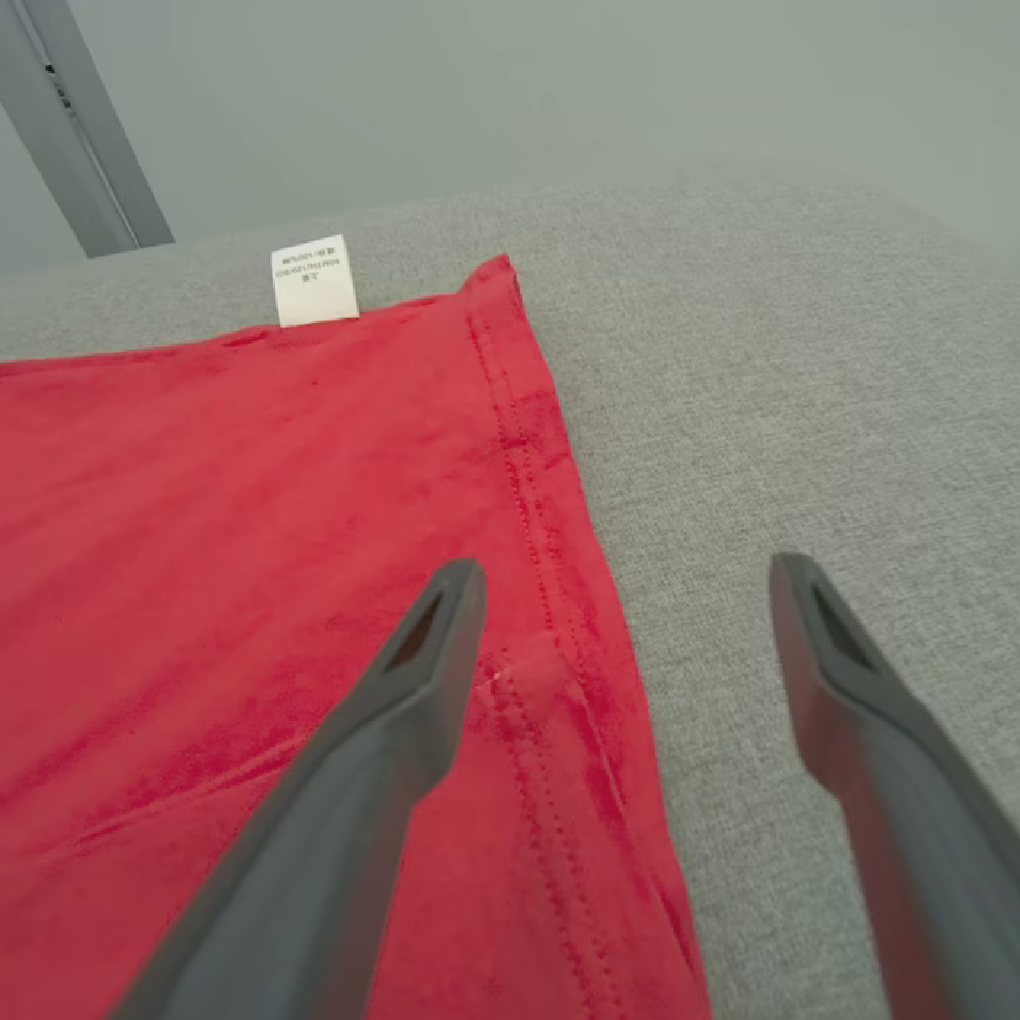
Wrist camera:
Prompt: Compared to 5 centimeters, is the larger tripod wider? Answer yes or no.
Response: This image doesn't seem to have a larger tripod in it.

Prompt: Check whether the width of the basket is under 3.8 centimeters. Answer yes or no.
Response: The camera can't see the basket from here.

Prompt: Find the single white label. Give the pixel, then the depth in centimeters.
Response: (313,281), 24.6 centimeters

